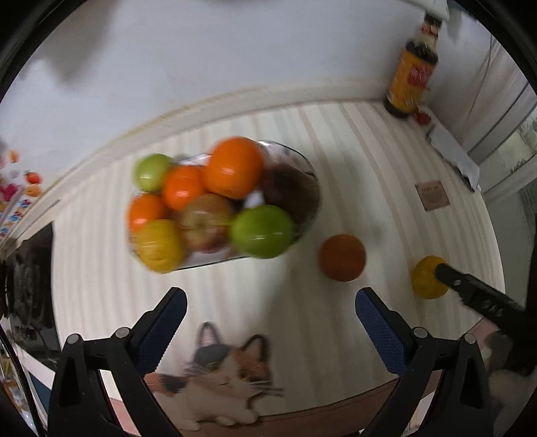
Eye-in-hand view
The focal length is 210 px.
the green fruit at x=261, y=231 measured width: 0.060 metres
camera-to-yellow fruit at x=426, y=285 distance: 0.194 metres
